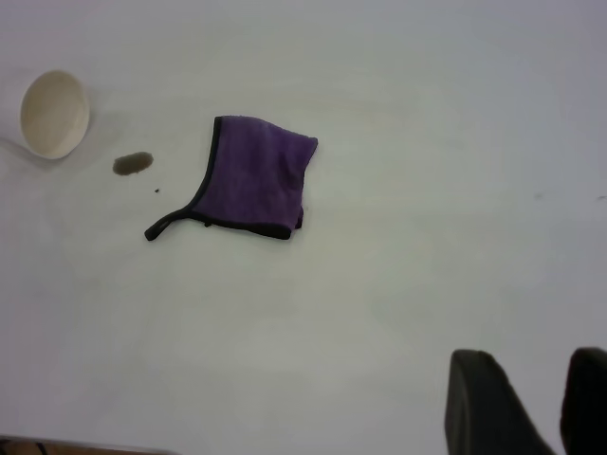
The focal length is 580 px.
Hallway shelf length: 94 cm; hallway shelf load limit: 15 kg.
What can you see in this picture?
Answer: I can see a white cup on its side, a purple cloth with dark edging, a brown spill and two dark gripper fingers over a white tabletop.
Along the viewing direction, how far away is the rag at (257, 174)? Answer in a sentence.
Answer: In camera coordinates, the rag at (257, 174) has a depth of 0.567 meters.
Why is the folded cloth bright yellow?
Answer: It isn't yellow; it's purple.
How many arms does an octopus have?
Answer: Eight
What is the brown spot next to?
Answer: The brown spot is on the white surface, between the cup and the cloth.
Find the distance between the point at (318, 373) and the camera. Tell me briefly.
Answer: The camera depth at the point at (318, 373) is 0.475 meters.
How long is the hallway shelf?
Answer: 94 cm
